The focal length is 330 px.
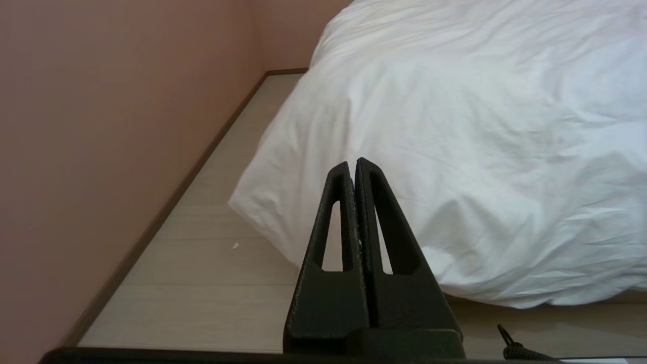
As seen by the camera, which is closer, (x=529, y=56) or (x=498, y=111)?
(x=498, y=111)

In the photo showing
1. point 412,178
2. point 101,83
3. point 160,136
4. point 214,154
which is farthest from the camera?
point 214,154

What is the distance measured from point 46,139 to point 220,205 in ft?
2.030

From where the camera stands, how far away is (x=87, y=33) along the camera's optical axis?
38.82 inches

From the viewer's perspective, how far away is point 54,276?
2.720 ft

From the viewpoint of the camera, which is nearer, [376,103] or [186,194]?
[376,103]

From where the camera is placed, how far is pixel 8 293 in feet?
2.365

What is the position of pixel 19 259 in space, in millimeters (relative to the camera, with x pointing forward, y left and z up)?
(747, 715, -173)

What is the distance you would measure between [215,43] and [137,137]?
963mm

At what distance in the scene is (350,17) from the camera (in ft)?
3.601

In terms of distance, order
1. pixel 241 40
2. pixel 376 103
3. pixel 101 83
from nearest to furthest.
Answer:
pixel 376 103 < pixel 101 83 < pixel 241 40

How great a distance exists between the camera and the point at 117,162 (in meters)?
1.075

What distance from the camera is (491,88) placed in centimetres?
51.1

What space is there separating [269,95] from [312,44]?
69.8 cm

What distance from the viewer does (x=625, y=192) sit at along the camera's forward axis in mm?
453

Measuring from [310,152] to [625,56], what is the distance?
0.536 m

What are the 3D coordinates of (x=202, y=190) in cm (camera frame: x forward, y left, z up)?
(144.9, 55.1, -2.1)

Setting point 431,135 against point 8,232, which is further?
point 8,232

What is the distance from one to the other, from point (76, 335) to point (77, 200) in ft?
1.205

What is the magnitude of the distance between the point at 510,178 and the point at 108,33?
1260 mm

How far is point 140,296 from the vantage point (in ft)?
3.240

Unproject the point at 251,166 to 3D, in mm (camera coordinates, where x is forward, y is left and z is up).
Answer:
(687, 156, 40)

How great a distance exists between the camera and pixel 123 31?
114.2cm
